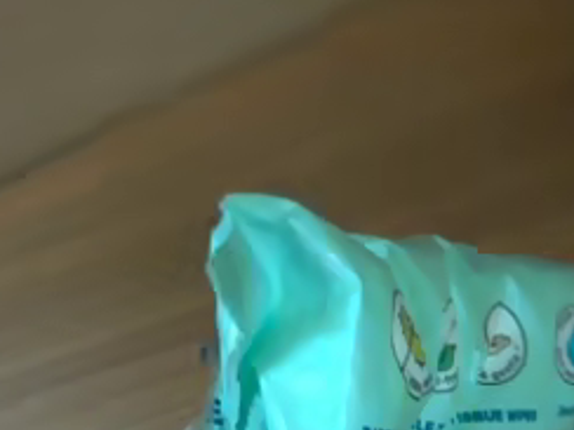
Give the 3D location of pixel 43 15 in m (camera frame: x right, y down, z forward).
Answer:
(-0.100, -0.082, 0.320)

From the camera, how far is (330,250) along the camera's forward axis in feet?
0.278

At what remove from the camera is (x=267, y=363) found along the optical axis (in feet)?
0.272

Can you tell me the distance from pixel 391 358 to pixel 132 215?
0.998ft

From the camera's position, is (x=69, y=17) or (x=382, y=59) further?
(x=382, y=59)

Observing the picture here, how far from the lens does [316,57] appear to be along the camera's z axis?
1.258ft

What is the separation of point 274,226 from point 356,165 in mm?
273

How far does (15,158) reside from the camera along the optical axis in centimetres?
38.9

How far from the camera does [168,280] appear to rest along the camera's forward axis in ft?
1.169

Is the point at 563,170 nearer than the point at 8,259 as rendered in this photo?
Yes

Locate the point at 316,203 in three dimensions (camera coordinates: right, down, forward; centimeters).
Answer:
(1.4, -0.5, 35.4)

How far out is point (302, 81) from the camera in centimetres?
38.0

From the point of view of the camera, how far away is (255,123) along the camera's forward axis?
0.377 m

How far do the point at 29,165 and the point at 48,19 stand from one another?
9.7 cm

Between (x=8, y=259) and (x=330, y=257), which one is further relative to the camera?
(x=8, y=259)

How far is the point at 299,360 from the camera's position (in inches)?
3.18

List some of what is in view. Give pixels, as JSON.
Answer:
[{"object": "pale green wipes pack", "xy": [450, 400]}]

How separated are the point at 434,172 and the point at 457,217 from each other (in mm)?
24
